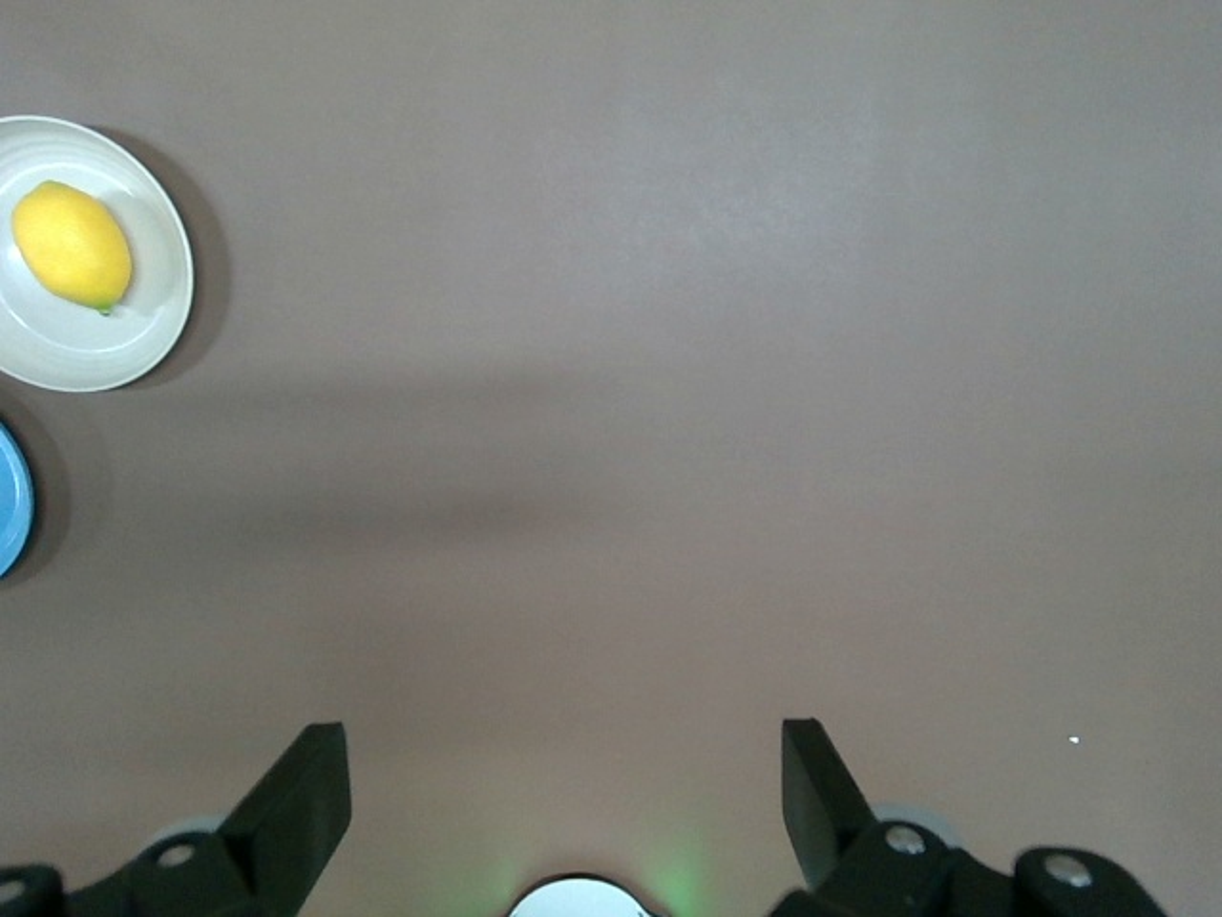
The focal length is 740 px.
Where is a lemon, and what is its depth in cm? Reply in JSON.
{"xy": [73, 245], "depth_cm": 50.3}
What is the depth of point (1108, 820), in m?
0.680
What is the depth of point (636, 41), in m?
0.539
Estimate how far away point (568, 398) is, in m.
0.593
